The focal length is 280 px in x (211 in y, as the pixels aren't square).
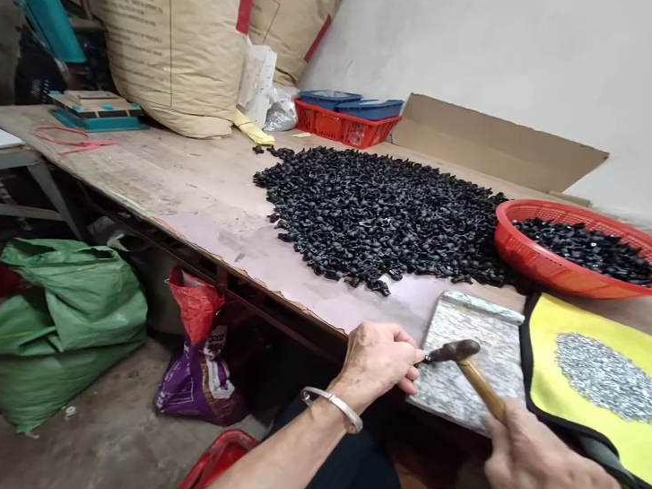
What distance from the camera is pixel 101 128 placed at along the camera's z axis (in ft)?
2.391

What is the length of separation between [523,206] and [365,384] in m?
0.577

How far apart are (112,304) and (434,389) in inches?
28.97

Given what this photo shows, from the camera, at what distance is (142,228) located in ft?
2.055

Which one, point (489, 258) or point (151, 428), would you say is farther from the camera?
point (151, 428)

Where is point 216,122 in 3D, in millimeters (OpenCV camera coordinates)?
(-311, -446, 818)

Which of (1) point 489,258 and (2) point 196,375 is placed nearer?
(1) point 489,258

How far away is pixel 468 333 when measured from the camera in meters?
0.364

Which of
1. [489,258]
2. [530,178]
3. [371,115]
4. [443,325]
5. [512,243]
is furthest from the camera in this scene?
[530,178]

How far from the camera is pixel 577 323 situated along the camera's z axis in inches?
17.14

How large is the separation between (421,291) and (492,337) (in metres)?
0.118

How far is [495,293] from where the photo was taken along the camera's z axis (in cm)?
47.1

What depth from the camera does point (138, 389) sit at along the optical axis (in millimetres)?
814

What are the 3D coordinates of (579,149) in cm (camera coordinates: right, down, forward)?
(71.0, -34.7, 89.4)

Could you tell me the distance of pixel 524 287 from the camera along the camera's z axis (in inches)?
19.40

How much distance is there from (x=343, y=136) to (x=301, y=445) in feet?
3.456

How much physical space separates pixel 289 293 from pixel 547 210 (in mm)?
582

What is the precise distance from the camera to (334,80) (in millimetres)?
1093

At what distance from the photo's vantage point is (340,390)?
222 millimetres

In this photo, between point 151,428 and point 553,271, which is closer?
point 553,271

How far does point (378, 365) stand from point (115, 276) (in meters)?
0.647

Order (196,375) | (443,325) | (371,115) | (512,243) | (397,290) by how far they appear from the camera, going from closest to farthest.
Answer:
(443,325) → (397,290) → (512,243) → (196,375) → (371,115)

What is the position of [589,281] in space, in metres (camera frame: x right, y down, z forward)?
(0.368, 0.071, 0.421)
